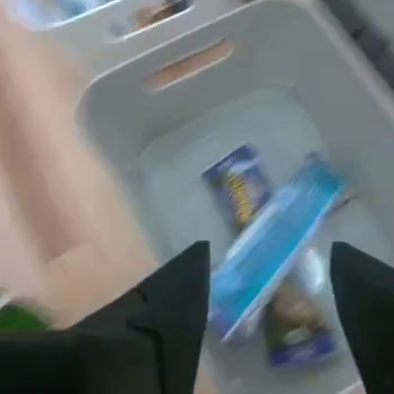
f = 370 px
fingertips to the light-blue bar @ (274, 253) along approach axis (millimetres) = 96
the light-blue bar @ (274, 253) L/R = right
